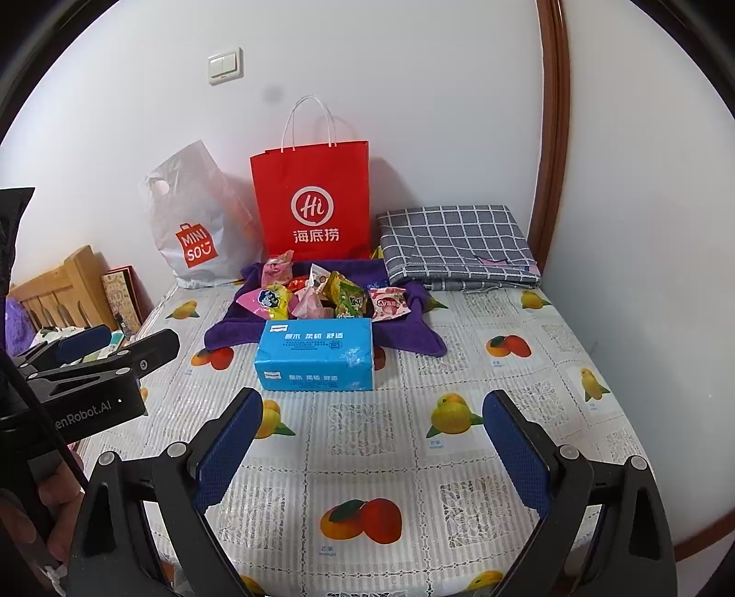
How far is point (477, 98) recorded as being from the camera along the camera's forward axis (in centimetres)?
49.7

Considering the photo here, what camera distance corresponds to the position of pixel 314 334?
374mm

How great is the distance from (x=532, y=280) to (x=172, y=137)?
0.95 m

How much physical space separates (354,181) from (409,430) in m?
0.44

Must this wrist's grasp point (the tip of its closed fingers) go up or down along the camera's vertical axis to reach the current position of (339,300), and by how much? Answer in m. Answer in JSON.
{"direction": "up", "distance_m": 0.056}

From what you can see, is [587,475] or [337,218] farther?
[337,218]

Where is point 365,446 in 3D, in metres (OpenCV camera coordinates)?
(-0.009, 0.156, 0.305)

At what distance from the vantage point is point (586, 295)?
0.54m

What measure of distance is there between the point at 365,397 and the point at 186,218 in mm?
494

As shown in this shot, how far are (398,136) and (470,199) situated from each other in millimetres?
242

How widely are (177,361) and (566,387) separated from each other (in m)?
0.64

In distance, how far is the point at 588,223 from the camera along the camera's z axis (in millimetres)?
503

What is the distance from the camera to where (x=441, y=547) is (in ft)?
0.67

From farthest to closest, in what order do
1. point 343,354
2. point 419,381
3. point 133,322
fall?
point 133,322, point 419,381, point 343,354

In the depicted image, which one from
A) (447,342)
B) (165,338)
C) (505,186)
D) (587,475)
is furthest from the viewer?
(505,186)

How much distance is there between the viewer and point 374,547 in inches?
8.23

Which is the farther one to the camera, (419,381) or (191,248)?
(191,248)

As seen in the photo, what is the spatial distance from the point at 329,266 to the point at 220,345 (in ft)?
0.91

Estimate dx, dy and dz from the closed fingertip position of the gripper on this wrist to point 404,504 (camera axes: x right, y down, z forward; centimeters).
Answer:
(3.2, 16.6, 11.8)

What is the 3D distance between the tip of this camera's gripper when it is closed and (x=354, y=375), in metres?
0.23

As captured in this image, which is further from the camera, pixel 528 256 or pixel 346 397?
pixel 528 256

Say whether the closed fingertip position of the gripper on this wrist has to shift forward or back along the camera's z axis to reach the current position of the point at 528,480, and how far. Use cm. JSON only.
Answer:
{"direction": "back", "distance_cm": 6.0}

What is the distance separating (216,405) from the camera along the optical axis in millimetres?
344

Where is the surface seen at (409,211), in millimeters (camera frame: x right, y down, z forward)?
(86, -241, 646)

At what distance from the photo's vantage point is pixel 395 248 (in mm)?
564

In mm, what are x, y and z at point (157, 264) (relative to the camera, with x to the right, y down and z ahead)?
(-687, -152, 699)

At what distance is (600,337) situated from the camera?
50.2 centimetres
